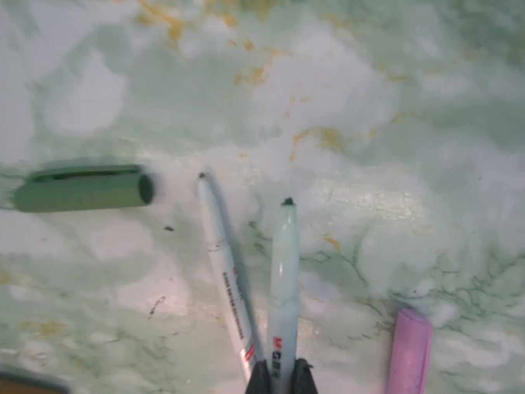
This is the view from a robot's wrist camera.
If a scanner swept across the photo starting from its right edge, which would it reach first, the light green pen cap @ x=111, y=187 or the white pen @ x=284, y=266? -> the white pen
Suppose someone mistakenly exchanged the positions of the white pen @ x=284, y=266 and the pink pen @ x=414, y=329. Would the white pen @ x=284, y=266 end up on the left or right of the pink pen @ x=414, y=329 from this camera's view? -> right
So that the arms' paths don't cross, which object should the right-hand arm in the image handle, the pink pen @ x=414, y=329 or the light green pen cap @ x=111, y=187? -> the pink pen
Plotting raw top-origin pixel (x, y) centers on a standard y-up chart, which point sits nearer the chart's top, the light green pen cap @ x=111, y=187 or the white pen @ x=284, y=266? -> the white pen
